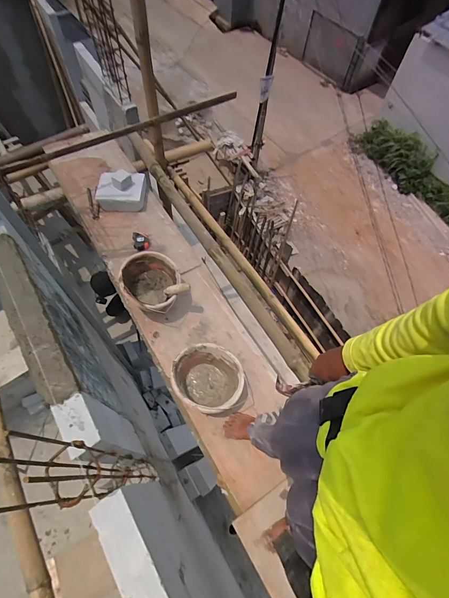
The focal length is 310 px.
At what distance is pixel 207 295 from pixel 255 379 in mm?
440

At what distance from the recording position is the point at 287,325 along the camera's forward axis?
1.467 meters

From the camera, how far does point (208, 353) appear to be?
117.6 cm

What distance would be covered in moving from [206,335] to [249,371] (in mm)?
237

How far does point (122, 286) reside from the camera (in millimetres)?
1219

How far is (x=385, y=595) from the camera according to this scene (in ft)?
0.712

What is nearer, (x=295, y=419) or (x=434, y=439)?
(x=434, y=439)

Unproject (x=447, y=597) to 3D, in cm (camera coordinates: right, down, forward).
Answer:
(11.7, 15.7, 16.0)

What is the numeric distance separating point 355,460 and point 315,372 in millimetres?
310

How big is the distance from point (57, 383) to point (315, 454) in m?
0.672

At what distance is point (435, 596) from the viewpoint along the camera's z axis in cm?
16.6

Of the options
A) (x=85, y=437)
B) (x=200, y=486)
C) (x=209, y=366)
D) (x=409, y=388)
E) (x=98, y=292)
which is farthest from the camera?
(x=98, y=292)

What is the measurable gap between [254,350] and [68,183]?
146.0 cm

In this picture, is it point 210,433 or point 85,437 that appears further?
point 210,433

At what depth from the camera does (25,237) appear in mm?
1267

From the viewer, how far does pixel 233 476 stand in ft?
3.561

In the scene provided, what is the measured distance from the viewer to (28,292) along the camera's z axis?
0.923m

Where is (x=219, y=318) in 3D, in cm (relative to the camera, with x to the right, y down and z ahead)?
(-2.0, 8.9, 138.7)

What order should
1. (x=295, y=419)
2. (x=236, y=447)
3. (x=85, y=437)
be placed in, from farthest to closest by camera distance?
1. (x=236, y=447)
2. (x=85, y=437)
3. (x=295, y=419)

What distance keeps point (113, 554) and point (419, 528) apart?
67.1 centimetres

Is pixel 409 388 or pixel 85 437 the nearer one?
pixel 409 388

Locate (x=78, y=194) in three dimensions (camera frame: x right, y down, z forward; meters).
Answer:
(-0.793, -0.567, 1.705)

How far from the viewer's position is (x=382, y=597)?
217 millimetres
